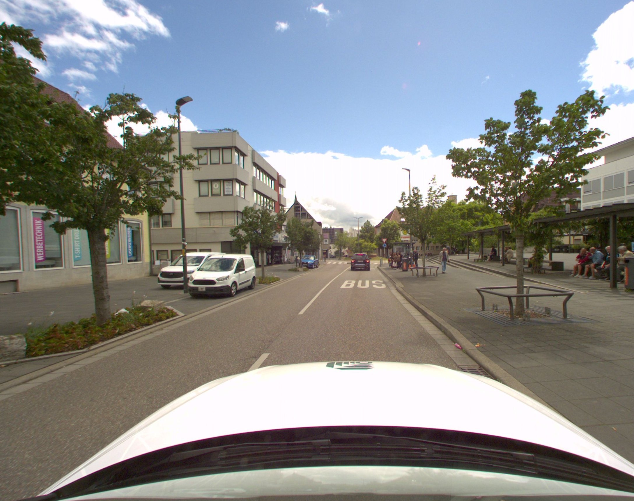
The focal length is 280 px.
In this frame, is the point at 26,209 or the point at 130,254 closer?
the point at 26,209

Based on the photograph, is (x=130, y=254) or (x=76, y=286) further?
(x=130, y=254)

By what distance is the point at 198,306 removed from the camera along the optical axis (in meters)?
9.58

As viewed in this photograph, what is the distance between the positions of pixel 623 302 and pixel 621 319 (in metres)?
2.02

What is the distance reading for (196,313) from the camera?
8440 millimetres

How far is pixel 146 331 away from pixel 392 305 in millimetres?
6307

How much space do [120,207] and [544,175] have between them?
898 cm

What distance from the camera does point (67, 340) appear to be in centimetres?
553

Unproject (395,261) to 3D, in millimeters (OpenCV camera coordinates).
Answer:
(7311, 1048, 25336)

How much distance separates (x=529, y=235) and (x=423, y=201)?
6.49 meters

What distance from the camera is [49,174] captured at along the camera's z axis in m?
5.16

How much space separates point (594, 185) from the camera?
34436 mm

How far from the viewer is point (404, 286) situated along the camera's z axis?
501 inches

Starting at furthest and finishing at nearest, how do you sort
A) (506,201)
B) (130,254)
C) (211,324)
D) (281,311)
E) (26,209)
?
(130,254) > (26,209) > (281,311) > (211,324) > (506,201)

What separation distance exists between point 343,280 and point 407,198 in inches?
255

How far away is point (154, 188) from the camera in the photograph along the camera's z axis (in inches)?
303

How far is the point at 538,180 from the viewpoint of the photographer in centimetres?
511

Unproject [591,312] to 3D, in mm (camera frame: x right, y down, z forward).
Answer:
(6015, 1350, 5563)

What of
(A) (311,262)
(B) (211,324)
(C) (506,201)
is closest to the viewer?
(C) (506,201)

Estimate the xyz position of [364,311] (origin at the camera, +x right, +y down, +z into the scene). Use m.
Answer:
(1.33, 1.65, 7.55)

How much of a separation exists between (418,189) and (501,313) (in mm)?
11071

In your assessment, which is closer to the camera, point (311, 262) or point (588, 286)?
point (588, 286)

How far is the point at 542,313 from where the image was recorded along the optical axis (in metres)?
5.81
